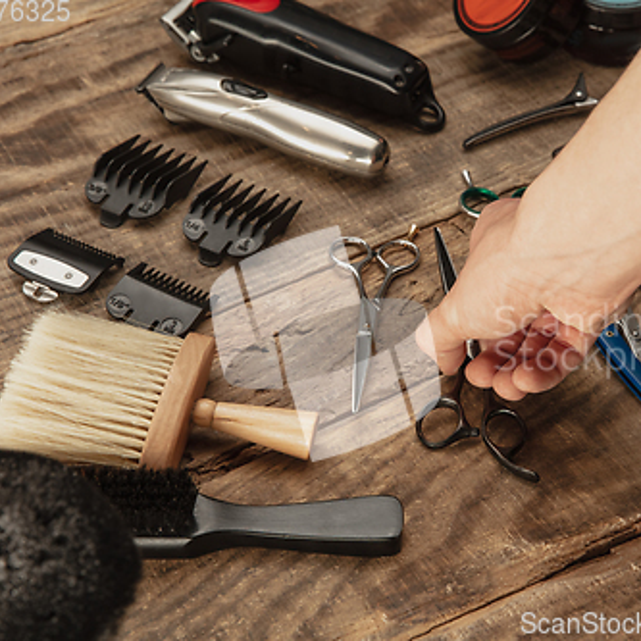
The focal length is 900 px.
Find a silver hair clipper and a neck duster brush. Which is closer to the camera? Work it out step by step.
Silver hair clipper: at (266, 120), depth ≈ 54.9 cm
Neck duster brush: at (126, 397), depth ≈ 43.2 cm
Depths: 43.2 < 54.9
Closer to the camera: neck duster brush
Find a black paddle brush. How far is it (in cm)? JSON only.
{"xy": [243, 524], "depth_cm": 42.2}
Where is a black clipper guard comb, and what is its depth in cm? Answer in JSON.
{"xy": [139, 181], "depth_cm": 53.7}
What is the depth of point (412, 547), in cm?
44.7
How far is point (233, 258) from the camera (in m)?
0.525
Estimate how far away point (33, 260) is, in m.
0.497
